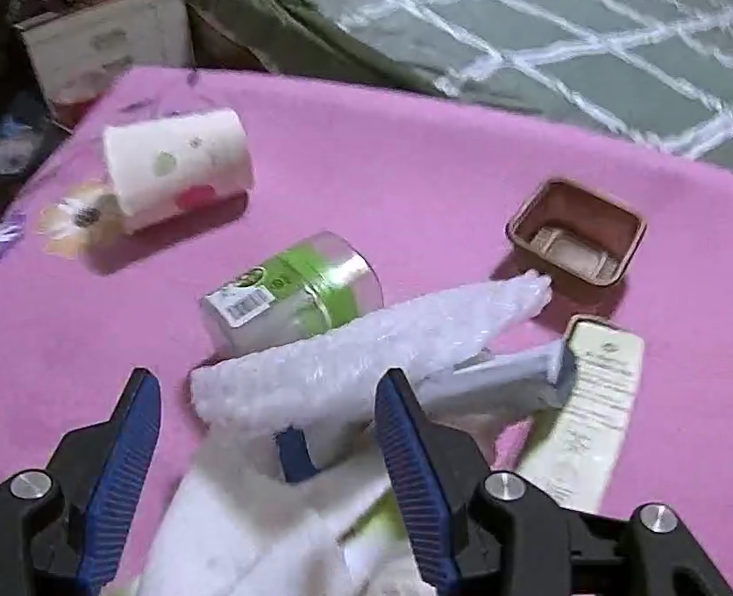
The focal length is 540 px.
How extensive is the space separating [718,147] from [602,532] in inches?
31.79

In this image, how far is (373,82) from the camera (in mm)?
955

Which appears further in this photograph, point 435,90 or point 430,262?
point 435,90

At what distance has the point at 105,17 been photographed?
4.831 ft

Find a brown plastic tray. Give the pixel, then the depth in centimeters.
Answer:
(576,233), 30.8 centimeters

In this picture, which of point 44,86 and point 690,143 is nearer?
point 690,143

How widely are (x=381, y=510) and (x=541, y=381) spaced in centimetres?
6.6

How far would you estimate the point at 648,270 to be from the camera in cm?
29.2

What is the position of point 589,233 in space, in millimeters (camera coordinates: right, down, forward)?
(134, -35, 300)

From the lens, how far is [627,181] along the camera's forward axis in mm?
328

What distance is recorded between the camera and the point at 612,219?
0.286 m

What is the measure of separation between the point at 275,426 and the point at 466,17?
1058 millimetres

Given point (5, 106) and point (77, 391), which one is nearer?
point (77, 391)

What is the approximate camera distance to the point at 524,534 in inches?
2.82

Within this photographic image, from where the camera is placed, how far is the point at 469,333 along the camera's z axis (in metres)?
0.181

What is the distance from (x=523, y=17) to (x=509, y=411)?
1.096 metres

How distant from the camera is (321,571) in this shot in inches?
5.57

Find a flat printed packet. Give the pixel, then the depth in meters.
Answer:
(590,412), 0.161 meters

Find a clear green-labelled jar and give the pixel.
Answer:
(294, 293)

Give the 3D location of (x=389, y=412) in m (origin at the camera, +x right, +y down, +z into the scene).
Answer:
(0.005, 0.024, 0.112)
